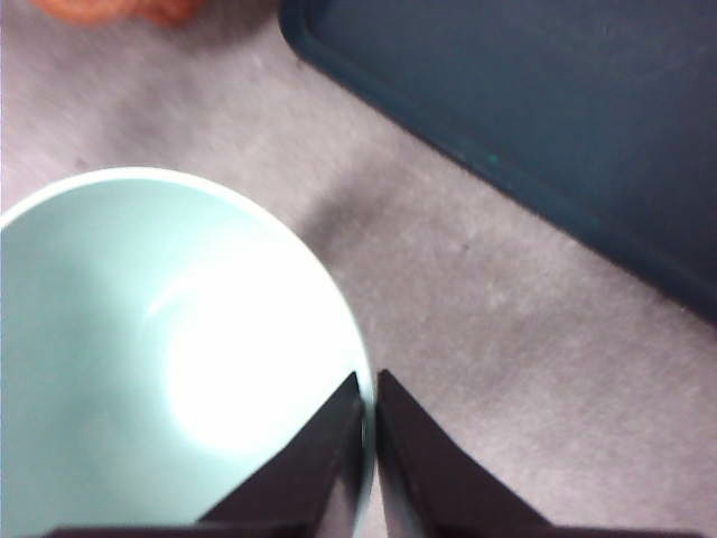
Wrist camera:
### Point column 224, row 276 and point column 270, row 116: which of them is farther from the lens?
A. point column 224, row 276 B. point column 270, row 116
B

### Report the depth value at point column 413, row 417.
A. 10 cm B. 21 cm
A

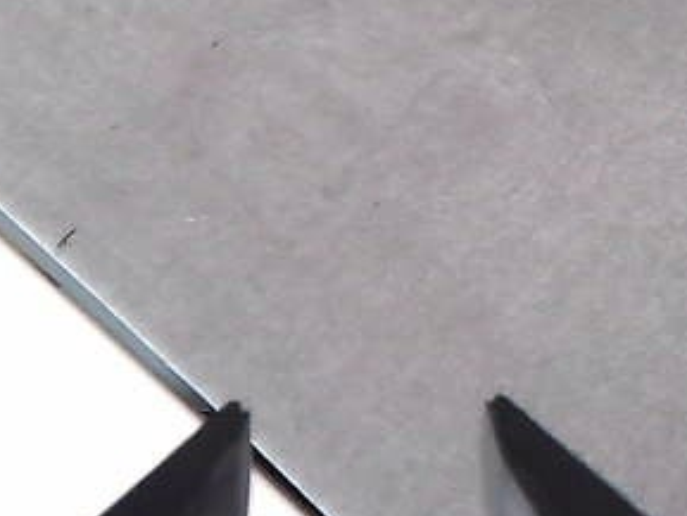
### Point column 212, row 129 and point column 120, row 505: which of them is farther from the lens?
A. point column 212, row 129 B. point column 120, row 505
A

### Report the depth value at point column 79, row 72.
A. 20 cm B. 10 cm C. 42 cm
C

